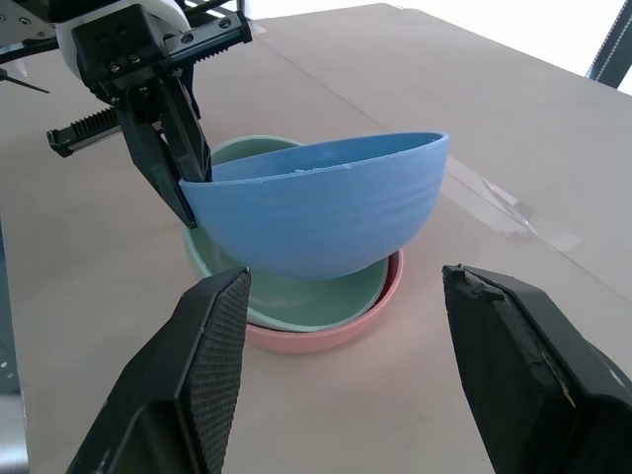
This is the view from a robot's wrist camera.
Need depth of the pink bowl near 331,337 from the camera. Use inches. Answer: The depth is 8.6 in.
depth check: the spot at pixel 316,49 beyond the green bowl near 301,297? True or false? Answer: True
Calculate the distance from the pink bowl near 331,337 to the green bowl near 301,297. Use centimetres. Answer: Straight line: 4.3 cm.
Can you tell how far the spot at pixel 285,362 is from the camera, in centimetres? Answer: Approximately 24.8 cm.
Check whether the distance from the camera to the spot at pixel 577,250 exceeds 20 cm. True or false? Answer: True
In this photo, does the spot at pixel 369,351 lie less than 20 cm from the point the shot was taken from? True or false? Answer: False
